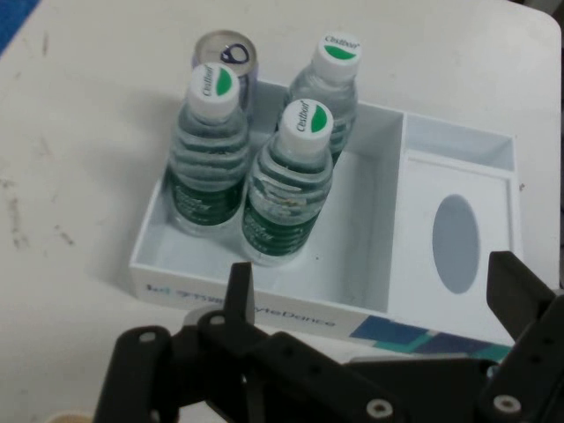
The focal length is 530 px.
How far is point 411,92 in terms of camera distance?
0.60 metres

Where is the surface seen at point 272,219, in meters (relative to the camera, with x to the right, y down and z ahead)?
(-0.007, 0.007, 0.386)

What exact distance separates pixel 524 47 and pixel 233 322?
0.65m

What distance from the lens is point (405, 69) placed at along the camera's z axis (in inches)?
24.19

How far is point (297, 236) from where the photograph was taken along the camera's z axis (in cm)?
41.3

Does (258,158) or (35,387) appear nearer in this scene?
(258,158)

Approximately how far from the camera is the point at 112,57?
0.55 metres

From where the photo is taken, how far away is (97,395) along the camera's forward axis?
0.41m

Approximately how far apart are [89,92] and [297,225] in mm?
274

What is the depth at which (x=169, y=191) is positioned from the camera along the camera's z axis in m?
0.44

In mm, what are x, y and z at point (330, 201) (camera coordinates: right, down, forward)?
(46, -9, 512)

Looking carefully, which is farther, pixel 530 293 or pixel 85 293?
pixel 85 293

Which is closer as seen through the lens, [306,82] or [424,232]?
[306,82]

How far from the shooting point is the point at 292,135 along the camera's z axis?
1.055 feet

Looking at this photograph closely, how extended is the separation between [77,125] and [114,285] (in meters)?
0.17

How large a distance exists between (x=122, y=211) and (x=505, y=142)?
35.1cm

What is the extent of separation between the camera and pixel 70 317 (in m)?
0.43

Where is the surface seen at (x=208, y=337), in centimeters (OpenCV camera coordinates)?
(-1.8, 3.1, 13.1)

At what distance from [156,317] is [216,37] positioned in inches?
9.01

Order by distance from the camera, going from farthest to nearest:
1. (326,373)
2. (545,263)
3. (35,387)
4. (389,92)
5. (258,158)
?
1. (389,92)
2. (545,263)
3. (35,387)
4. (258,158)
5. (326,373)

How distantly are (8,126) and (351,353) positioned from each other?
0.37 meters

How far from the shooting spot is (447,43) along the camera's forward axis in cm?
64.4

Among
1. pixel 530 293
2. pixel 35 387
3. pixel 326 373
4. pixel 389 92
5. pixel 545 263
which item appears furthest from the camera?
pixel 389 92
